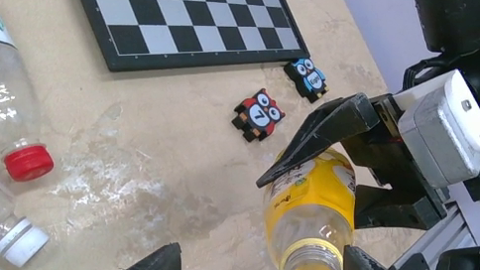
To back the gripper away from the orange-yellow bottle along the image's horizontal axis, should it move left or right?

left

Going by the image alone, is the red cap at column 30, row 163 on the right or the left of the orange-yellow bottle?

left

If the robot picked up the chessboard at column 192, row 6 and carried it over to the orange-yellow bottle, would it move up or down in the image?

down

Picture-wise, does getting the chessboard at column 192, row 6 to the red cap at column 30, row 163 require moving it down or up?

down

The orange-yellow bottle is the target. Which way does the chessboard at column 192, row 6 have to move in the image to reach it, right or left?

right

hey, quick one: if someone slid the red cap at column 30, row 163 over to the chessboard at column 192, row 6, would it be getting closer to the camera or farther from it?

farther

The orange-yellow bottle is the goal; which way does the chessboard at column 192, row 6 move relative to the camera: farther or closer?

closer

